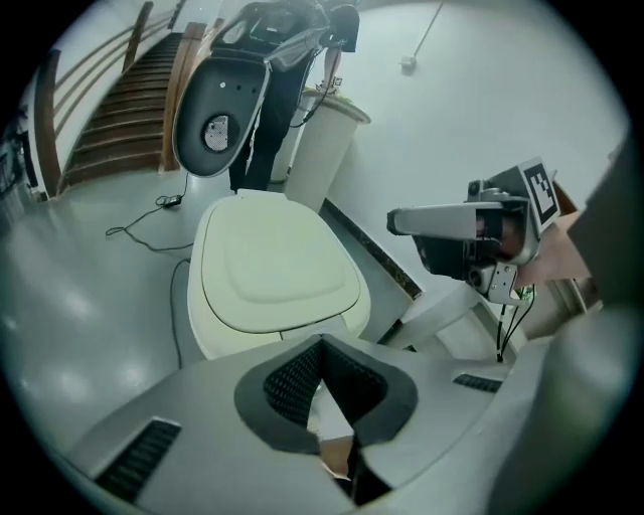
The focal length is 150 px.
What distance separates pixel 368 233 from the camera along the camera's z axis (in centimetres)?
113.9

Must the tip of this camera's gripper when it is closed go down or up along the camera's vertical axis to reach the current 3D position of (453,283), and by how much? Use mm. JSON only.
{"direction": "down", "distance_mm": 104}

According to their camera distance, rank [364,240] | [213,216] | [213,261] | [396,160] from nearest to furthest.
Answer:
[213,261], [213,216], [396,160], [364,240]

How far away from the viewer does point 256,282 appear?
14.1 cm

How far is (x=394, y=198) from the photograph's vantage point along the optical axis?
3.026 feet

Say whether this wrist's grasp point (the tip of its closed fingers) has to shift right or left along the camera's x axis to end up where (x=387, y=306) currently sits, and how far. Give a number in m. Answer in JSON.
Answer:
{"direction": "right", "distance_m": 0.387}

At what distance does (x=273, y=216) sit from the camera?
0.237 metres

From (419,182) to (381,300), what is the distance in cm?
75.3

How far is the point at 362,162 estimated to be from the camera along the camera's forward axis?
1.035m

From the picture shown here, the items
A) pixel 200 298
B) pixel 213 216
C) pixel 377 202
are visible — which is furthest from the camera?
pixel 377 202

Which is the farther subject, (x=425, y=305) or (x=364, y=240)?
(x=364, y=240)

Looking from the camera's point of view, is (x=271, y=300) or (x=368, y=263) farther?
(x=368, y=263)

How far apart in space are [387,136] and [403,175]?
1.021 ft

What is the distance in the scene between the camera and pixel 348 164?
1134 mm

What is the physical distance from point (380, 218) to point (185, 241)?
46.89 inches

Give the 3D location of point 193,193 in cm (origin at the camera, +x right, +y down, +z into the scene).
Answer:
(-93.3, -46.1, 87.0)

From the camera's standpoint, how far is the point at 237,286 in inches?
5.11

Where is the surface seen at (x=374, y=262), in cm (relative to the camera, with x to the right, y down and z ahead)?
(39.9, 4.0, 110.1)

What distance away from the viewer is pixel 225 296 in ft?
0.387

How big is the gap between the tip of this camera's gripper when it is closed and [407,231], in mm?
111

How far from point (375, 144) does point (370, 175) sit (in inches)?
9.25

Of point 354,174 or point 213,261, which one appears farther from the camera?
point 354,174

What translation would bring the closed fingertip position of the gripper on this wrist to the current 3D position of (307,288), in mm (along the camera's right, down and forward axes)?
(-23, -19, 51)

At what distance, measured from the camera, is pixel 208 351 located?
3.79 inches

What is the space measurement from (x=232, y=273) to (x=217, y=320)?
0.048 meters

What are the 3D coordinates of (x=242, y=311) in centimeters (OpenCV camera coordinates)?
(-6.7, 4.6, 11.6)

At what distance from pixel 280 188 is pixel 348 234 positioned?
2.657 ft
